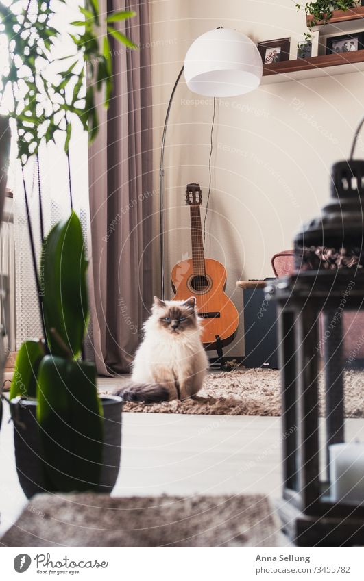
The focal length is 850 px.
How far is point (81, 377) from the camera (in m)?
2.462
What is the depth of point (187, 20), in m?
5.702
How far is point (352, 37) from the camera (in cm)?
526.9
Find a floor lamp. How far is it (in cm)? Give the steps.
Location: (212, 79)
Endpoints: (161, 294), (235, 31)
Apparent size = sqrt((235 - 161)**2 + (294 - 31)**2) = 273 px
Physical size ~ 144.9 cm
Depth = focal length * physical size / apparent size = 850 * 144.9 / 273 = 451.2 cm
